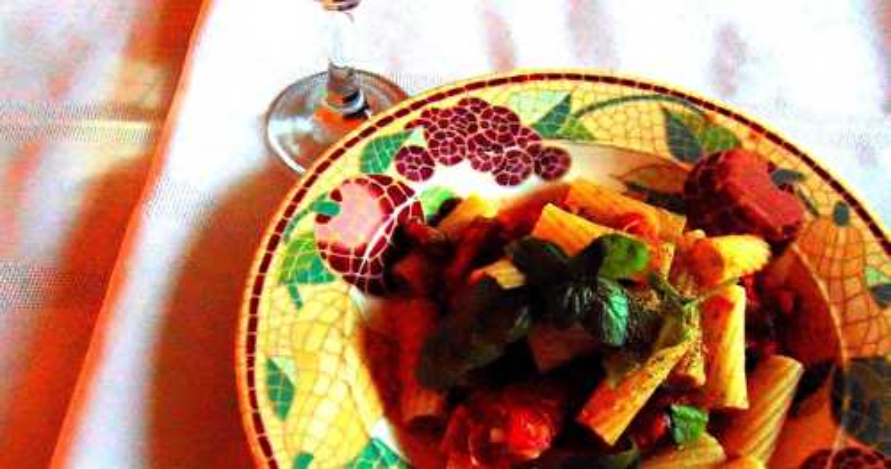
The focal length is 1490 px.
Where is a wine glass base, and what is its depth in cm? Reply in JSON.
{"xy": [318, 118], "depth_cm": 68.1}
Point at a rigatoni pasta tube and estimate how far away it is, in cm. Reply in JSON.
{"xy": [588, 232], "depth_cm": 56.9}
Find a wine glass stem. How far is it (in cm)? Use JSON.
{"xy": [343, 66], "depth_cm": 66.4}
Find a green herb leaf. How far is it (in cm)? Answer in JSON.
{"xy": [473, 334], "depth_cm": 52.4}
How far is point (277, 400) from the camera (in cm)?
53.1
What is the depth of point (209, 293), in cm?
59.8
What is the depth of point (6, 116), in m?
0.68
